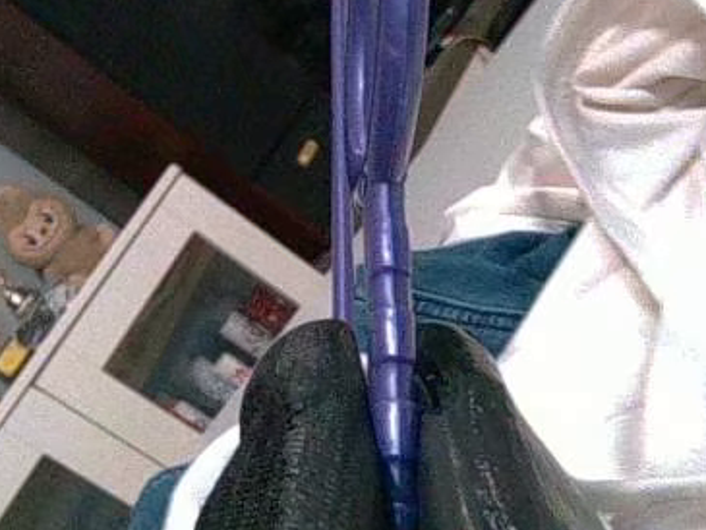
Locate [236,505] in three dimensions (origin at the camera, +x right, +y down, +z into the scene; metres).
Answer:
(-0.010, 0.020, 0.066)

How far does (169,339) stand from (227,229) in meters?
0.178

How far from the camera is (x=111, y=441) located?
992 mm

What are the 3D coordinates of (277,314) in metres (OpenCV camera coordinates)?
(-0.113, 0.075, 1.173)

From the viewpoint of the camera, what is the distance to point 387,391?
0.253ft

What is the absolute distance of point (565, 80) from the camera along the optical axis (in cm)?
26.1

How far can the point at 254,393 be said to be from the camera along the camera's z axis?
8.0 centimetres

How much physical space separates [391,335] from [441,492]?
0.021 m

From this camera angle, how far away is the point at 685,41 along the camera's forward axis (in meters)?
0.235

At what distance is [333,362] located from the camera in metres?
0.079

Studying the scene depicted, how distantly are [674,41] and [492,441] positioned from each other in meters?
0.205

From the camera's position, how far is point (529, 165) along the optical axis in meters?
0.384

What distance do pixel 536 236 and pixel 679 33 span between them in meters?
0.113

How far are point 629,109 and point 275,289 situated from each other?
35.86 inches

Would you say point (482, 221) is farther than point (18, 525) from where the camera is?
No

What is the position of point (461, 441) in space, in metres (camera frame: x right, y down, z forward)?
(0.009, 0.016, 0.069)

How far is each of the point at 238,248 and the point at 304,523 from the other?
1.077 meters

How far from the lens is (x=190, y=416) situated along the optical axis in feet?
3.474

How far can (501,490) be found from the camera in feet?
0.210
